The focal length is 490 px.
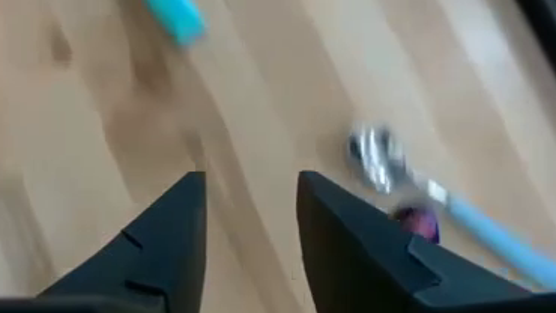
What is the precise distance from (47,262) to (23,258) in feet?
0.036

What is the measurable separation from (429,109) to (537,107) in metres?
0.078

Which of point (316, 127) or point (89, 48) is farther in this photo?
point (316, 127)

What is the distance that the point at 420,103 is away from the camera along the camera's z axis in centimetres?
29.9

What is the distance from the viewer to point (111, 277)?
6.1 cm

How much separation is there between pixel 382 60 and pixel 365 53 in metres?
0.011

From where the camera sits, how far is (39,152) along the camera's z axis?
0.744 feet

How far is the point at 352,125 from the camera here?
0.283 metres

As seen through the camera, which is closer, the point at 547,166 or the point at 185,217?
the point at 185,217

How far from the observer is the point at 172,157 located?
0.247m

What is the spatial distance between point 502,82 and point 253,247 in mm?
190

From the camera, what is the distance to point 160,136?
0.247 meters

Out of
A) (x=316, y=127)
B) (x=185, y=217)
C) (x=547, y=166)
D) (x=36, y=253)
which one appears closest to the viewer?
(x=185, y=217)

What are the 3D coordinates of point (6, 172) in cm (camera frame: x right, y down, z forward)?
(-12.9, 0.8, 22.1)

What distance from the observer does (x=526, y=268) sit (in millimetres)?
295

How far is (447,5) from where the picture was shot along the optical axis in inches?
12.47

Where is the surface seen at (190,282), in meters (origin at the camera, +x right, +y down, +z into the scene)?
(-0.013, 0.018, 0.073)

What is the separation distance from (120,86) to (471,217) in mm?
204

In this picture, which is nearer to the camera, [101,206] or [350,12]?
[101,206]

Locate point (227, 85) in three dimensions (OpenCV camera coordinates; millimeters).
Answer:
(-28, -39, 262)

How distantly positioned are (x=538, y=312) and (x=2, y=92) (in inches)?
9.55

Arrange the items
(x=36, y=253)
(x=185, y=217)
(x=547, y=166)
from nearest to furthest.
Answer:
(x=185, y=217)
(x=36, y=253)
(x=547, y=166)

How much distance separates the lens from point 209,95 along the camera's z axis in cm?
25.8
